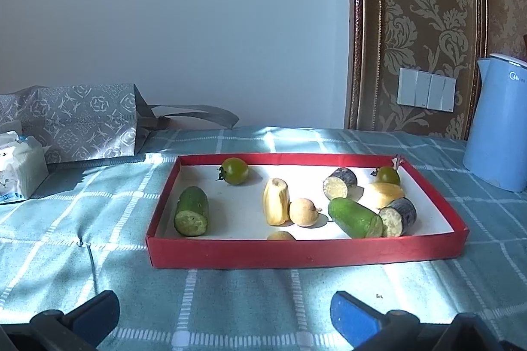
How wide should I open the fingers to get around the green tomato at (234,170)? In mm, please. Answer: About 35 millimetres.
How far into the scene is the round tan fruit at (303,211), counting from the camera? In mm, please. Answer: About 313 millimetres.
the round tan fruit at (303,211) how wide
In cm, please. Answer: About 3.0 centimetres.
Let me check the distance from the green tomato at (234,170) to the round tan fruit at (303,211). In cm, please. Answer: About 11.5 centimetres.
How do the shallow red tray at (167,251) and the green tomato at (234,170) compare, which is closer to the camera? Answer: The shallow red tray.
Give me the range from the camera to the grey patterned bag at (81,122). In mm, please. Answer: About 474 millimetres.
